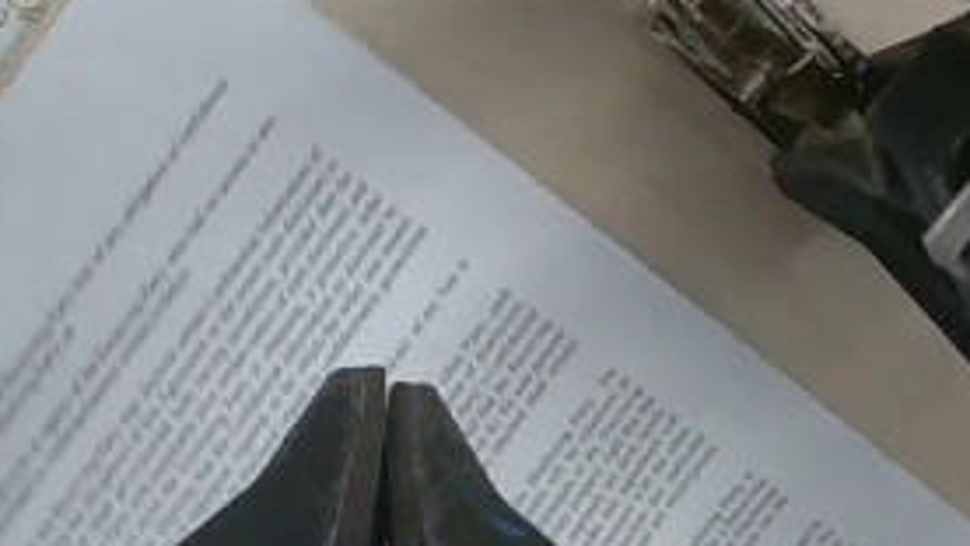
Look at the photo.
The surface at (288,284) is 0.000 m above the work surface.
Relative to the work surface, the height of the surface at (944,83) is 0.116 m.
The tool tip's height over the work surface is 0.160 m.
